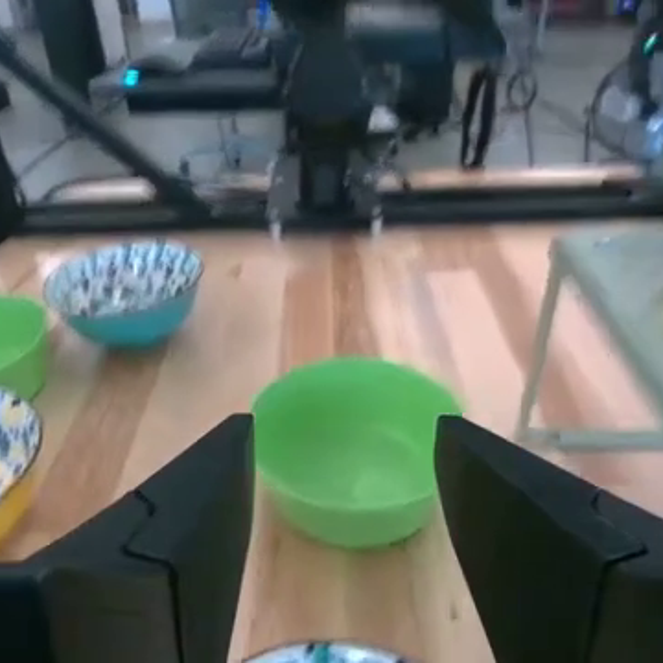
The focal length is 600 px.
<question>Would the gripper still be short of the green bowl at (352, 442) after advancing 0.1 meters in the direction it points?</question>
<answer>yes</answer>
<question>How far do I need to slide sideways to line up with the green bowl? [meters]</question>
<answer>right by 0.028</answer>
